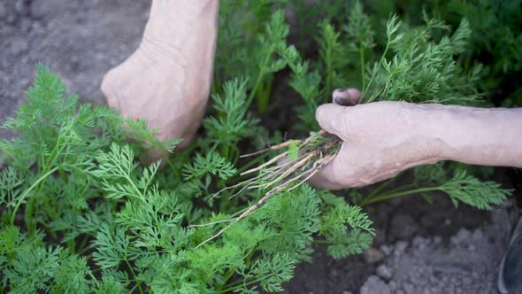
Q: Estimate the true distance between the point at (x=407, y=222) and the plant stem at (x=396, y=195). Measure in cm.
A: About 3.0 cm
Q: distance camera the point at (x=71, y=81)
Measure in cm.
A: About 67.9 cm
Q: How far is the plant stem at (x=396, y=195) from where the picture was taken, in cm?
A: About 66.4 cm
Q: If you measured straight from the point at (x=71, y=81) to the point at (x=169, y=74) with a ruler, what would you get, in cm?
A: About 12.2 cm
Q: In this picture, how far from the camera is the point at (x=407, y=222), in cm?
A: About 67.5 cm
